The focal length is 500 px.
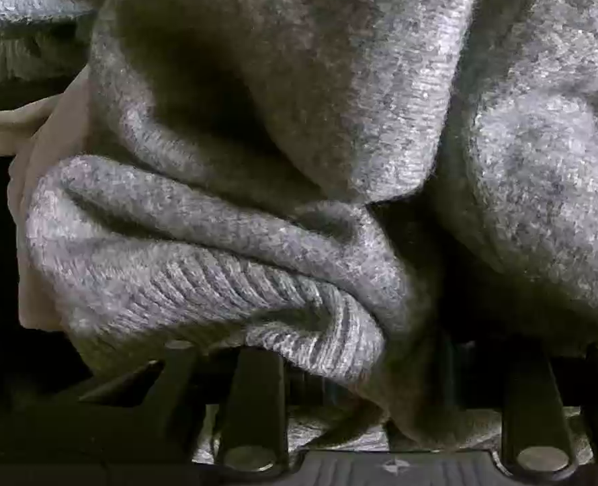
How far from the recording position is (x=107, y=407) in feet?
0.24

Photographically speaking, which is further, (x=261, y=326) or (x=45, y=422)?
(x=261, y=326)

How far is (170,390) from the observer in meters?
0.08

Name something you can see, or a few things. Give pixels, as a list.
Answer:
- grey sweater (392, 52)

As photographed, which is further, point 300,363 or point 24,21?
point 24,21

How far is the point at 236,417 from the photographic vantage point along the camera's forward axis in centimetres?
7.4

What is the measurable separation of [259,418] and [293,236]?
33mm

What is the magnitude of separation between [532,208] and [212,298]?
0.201ft

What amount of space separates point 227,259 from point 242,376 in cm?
2.2

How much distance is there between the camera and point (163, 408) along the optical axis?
74 millimetres

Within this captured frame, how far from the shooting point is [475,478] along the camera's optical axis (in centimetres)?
5.6

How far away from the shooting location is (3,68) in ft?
0.95

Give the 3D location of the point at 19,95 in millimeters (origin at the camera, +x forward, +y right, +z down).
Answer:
(247, -165, -78)

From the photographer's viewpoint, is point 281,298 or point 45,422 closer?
point 45,422

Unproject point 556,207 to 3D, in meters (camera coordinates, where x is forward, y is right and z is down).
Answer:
(0.077, 0.043, -0.006)

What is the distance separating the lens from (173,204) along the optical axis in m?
0.10

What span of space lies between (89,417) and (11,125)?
22.3 centimetres

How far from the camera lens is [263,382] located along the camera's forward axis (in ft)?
0.28
